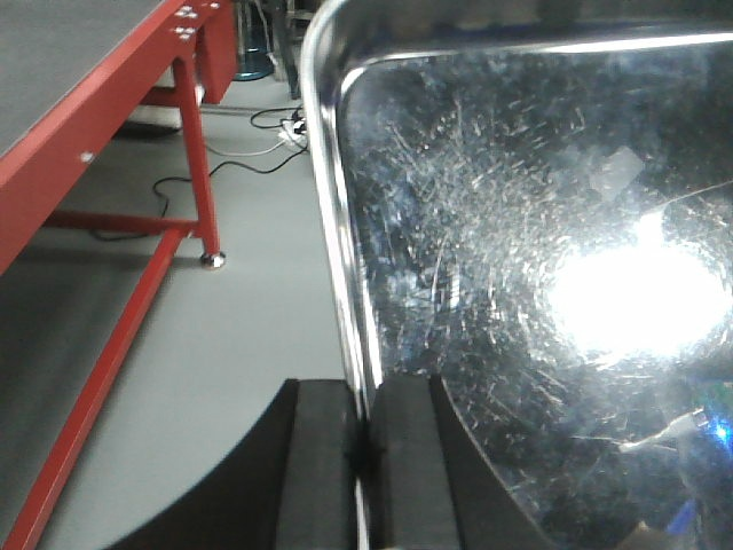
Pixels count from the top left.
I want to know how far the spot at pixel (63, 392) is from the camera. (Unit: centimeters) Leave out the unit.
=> 136.0
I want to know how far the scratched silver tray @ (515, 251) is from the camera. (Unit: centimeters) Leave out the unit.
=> 15.6
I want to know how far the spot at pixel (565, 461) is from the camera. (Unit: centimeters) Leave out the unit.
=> 15.5
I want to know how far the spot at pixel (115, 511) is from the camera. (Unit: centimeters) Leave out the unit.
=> 115.1
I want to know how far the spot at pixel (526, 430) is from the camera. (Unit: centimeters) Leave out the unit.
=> 15.4
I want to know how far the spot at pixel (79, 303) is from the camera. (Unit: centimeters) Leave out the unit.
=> 159.5
